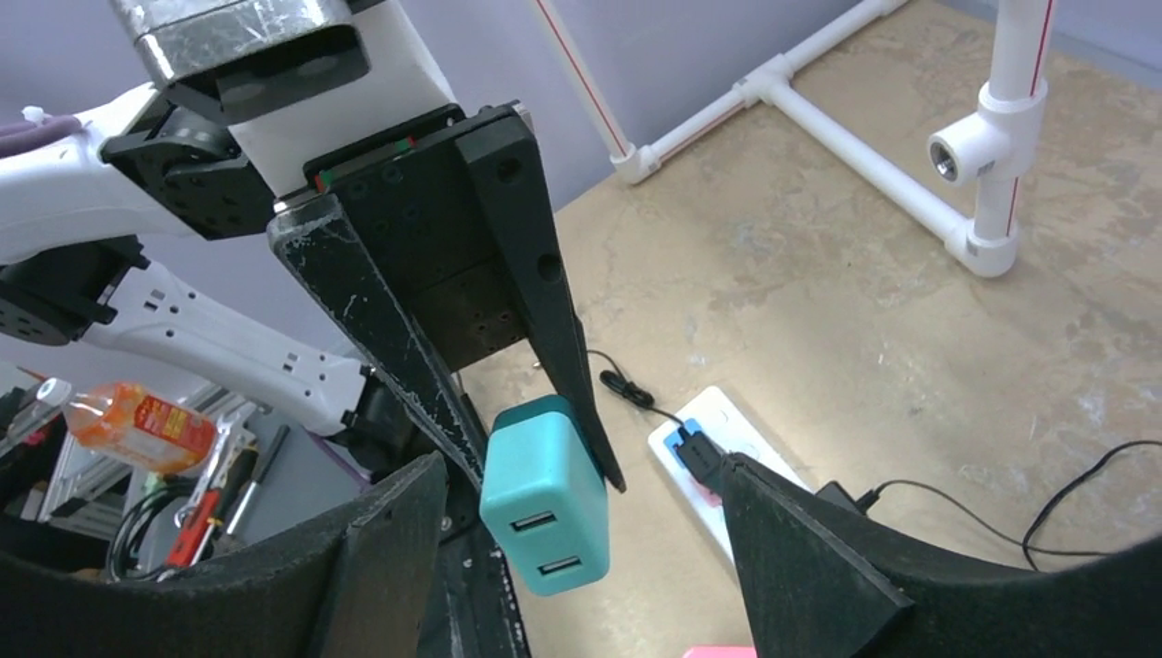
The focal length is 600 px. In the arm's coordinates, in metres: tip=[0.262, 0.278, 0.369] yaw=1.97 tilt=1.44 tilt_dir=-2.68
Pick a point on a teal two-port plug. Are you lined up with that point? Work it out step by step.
Teal two-port plug: at (543, 496)
Going straight down, the gripper lands at: (813, 640)
Error right in the image: about -0.016 m
Error up in the image: about -0.009 m (measured parallel to the ground, though from here the point appears above the landing spot)
Image right, in the arm's axes = (cos(yaw), sin(yaw)) = (cos(1.97), sin(1.97)) = (-0.389, 0.921)
Image up, in the arm's axes = (-sin(yaw), cos(yaw)) = (-0.921, -0.389)
Move = error right * image right + error up * image up = -0.016 * (-0.389, 0.921) + (-0.009) * (-0.921, -0.389) = (0.015, -0.011) m
New position = tip + move = (0.262, 0.278) + (0.015, -0.011) = (0.277, 0.267) m
Distance to move = sqrt(0.015^2 + (-0.011)^2) = 0.019 m
Lined up (within 0.02 m)? 0.019 < 0.02, so yes
